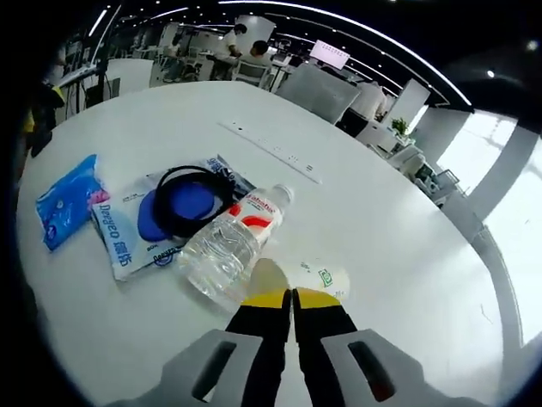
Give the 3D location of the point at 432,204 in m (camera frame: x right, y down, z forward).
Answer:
(0.857, -0.002, 0.691)

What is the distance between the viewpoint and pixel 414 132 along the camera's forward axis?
3.730 m

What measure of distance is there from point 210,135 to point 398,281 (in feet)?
1.595

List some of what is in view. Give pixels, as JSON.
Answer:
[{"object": "cup", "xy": [302, 276]}]

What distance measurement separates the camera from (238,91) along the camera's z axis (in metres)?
0.726

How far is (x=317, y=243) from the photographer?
26.0 centimetres

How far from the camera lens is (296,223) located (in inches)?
10.90

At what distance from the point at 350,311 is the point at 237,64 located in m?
3.069

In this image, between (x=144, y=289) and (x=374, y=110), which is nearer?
(x=144, y=289)

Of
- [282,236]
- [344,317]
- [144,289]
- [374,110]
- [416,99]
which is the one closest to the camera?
[344,317]

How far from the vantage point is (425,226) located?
460mm

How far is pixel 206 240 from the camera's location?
0.537ft

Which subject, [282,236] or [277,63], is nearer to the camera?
[282,236]

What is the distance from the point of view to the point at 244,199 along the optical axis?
0.657ft

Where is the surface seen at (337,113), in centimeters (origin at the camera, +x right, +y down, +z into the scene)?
(35.0, -49.8, 86.3)

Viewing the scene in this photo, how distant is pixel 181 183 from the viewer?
0.756 ft

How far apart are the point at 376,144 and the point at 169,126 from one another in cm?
297.1

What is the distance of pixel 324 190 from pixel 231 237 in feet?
0.839
